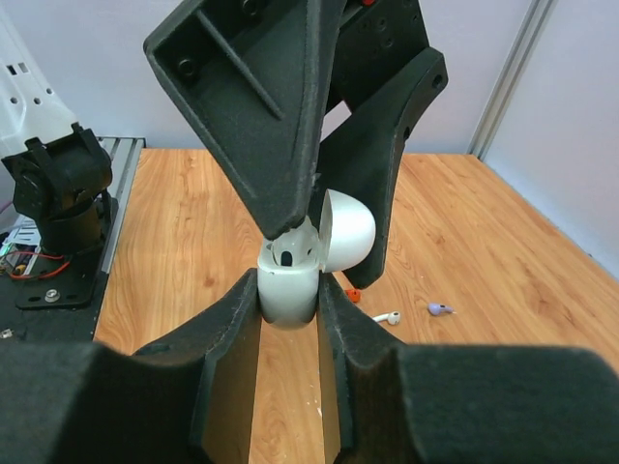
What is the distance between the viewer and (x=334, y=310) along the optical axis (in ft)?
0.330

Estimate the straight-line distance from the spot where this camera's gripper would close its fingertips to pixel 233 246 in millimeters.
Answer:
373

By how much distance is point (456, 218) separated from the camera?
25.11 inches

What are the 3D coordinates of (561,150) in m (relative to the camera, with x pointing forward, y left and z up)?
(0.676, -0.463, 0.144)

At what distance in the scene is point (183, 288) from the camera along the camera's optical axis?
442 millimetres

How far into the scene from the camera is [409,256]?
54.2cm

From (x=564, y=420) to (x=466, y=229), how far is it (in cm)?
63.3

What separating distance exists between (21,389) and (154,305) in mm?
418

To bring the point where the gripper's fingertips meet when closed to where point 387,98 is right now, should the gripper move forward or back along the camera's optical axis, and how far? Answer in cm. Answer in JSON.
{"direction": "forward", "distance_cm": 3.1}

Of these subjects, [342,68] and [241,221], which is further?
[241,221]

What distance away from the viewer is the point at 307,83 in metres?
0.111

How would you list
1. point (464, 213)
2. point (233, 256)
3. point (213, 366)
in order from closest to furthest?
point (213, 366), point (233, 256), point (464, 213)

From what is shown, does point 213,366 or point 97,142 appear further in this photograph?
point 97,142

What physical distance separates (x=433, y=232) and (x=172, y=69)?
1.753 feet

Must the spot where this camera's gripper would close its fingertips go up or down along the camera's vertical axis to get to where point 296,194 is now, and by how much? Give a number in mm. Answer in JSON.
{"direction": "up", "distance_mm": 29}

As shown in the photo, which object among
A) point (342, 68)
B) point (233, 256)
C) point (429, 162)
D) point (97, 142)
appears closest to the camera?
point (342, 68)

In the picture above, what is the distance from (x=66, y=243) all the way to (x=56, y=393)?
0.470m

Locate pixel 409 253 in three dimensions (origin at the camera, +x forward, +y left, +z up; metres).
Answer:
(0.548, -0.150, -0.035)

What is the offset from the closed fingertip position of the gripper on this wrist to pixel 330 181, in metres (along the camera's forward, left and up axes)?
(0.028, -0.017, 0.042)

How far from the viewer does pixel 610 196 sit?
0.594 meters

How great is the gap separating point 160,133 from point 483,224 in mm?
608

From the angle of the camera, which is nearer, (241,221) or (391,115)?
(391,115)

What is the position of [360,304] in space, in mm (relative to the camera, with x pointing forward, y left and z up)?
(459, -65, -91)

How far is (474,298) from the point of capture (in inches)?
19.38

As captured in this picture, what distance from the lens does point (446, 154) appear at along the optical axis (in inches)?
33.19

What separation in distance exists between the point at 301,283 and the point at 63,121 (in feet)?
1.219

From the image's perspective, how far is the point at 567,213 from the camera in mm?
668
